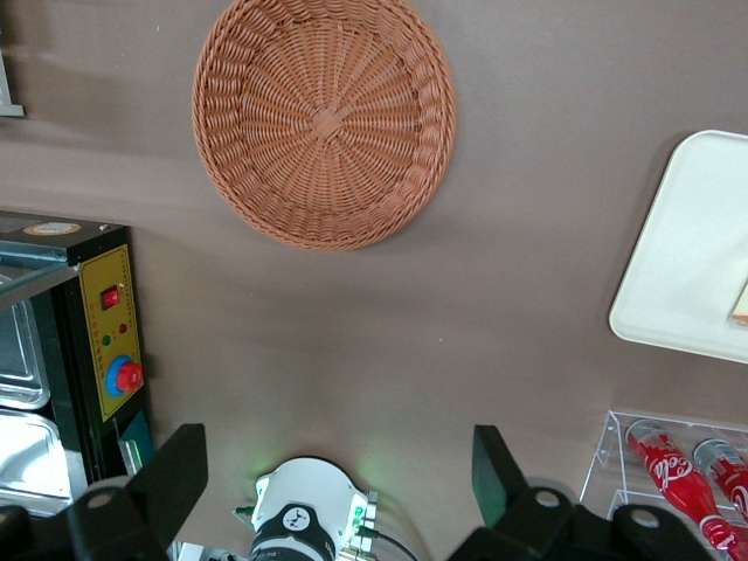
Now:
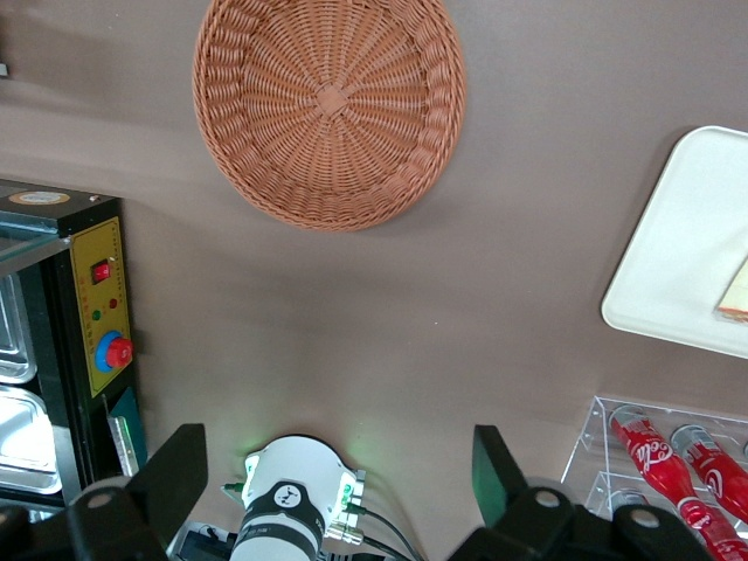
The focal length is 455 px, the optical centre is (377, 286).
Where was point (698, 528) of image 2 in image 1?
[723, 549]
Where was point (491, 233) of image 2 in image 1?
[491, 247]
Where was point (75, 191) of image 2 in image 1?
[85, 221]
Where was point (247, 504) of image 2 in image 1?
[256, 527]
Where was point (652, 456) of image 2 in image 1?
[671, 472]
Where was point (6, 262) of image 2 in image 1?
[17, 290]
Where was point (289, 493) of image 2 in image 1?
[297, 516]
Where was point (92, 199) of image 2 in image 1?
[102, 228]
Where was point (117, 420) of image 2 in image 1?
[128, 443]
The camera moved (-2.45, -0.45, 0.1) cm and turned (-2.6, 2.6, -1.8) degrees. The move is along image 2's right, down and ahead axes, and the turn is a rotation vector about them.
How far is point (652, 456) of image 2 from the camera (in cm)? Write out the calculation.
Match in image 1: (671, 472)
Lens distortion: small
Corrected for the turn = (671, 472) rotated by (2.6, -2.6, 1.8) degrees = (632, 452)
Parallax in x = 632 - 652 = -20 px
Pixels from centre = 632 - 377 = 255 px
Depth = (focal length * move right - pixels from centre * move ahead) / parallax = (455 * (-2.45) - 255 * 0.1) / (-20) = (-1114.75 - 25.5) / (-20) = -1140.25 / (-20) = 57.0 cm
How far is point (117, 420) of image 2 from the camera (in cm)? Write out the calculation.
Match in image 1: (128, 443)
Lens distortion: small
Corrected for the turn = (128, 443) rotated by (2.6, -2.6, 1.8) degrees = (100, 416)
Parallax in x = 100 - 117 = -17 px
Pixels from centre = 100 - 377 = -277 px
Depth = (focal length * move right - pixels from centre * move ahead) / parallax = (455 * (-2.45) - (-277) * 0.1) / (-17) = (-1114.75 - (-27.7)) / (-17) = -1087.05 / (-17) = 63.9 cm
